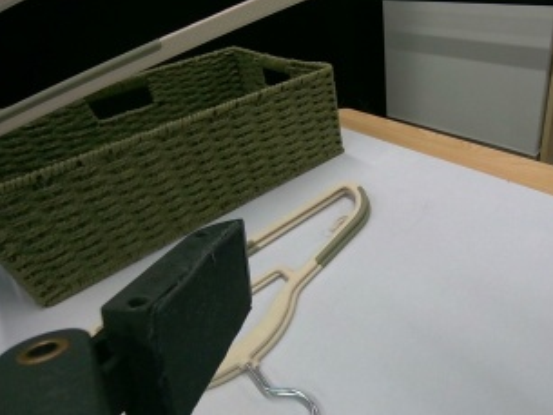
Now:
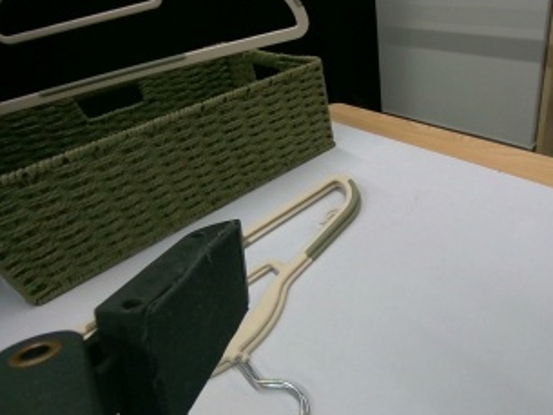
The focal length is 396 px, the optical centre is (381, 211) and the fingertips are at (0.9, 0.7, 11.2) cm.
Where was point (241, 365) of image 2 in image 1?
[252, 372]
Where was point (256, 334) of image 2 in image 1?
[266, 341]
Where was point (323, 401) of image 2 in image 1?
[333, 409]
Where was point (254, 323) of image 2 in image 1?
[265, 330]
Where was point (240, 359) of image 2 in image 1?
[250, 366]
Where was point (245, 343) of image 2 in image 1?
[255, 350]
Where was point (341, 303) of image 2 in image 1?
[351, 311]
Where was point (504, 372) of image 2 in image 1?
[511, 382]
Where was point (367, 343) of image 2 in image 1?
[376, 352]
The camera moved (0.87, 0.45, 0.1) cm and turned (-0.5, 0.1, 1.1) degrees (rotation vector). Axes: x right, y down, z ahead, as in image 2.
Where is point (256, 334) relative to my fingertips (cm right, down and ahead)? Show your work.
In image 1: (266, 341)
Lens distortion: small
Corrected for the turn = (266, 341) rotated by (0.5, -0.1, -1.1) degrees = (268, 339)
Parallax in x = 268 - 256 = 12 px
Pixels from centre = 268 - 381 = -113 px
Depth = (focal length * move right - pixels from centre * move ahead) / parallax = (396 * 0.87 - (-113) * 0.1) / 12 = (344.52 - (-11.3)) / 12 = 355.82 / 12 = 29.7 cm
Right of the camera = (x - centre x) * depth / focal length = (256 - 381) * 29.7 / 396 = -9.4 cm
Down from the camera = (y - centre y) * depth / focal length = (334 - 211) * 29.7 / 396 = 9.2 cm
From the fingertips = (right, down, depth) - fingertips = (-9.4, 9.2, 29.7) - (0.9, 0.7, 11.2) = (-10.3, 8.5, 18.5) cm
Between the fingers? no
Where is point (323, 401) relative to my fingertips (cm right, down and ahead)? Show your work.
In image 1: (333, 409)
Lens distortion: small
Corrected for the turn = (333, 409) rotated by (0.5, -0.1, -1.1) degrees = (336, 406)
Parallax in x = 336 - 323 = 13 px
Pixels from centre = 336 - 381 = -45 px
Depth = (focal length * move right - pixels from centre * move ahead) / parallax = (396 * 0.87 - (-45) * 0.1) / 13 = (344.52 - (-4.5)) / 13 = 349.02 / 13 = 26.8 cm
Right of the camera = (x - centre x) * depth / focal length = (323 - 381) * 26.8 / 396 = -3.9 cm
Down from the camera = (y - centre y) * depth / focal length = (401 - 211) * 26.8 / 396 = 12.9 cm
From the fingertips = (right, down, depth) - fingertips = (-3.9, 12.9, 26.8) - (0.9, 0.7, 11.2) = (-4.8, 12.2, 15.6) cm
Between the fingers? no
